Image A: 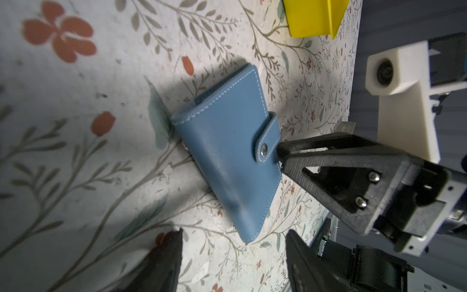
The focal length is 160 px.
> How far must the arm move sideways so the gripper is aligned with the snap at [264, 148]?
right 24 mm
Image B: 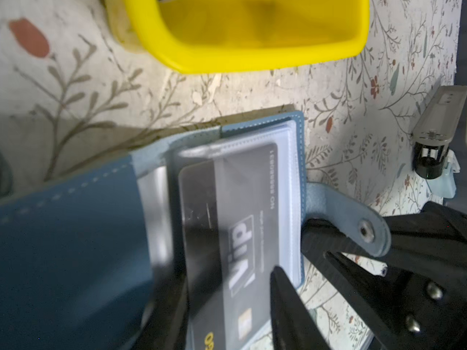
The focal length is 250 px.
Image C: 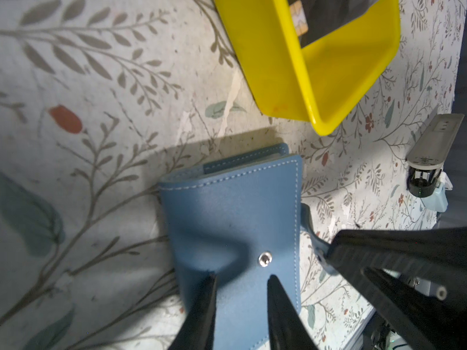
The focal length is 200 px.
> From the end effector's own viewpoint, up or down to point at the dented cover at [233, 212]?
up
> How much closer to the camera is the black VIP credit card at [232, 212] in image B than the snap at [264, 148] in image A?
25 mm
